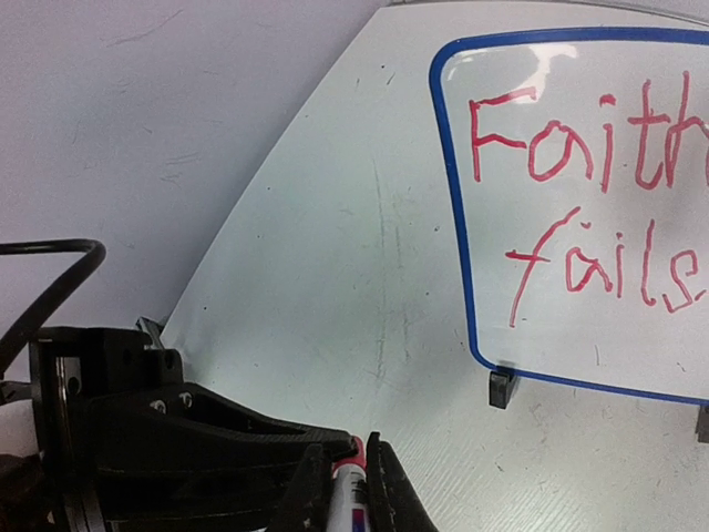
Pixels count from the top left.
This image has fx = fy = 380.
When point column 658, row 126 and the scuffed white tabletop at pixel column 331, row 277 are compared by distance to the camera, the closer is point column 658, row 126.
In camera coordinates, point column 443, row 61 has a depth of 149 mm.
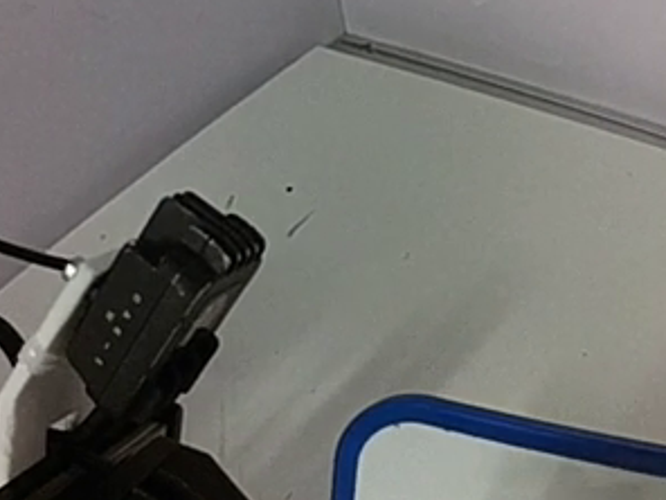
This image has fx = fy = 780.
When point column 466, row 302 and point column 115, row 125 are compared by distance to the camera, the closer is point column 466, row 302.
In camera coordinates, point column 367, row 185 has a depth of 546 mm.
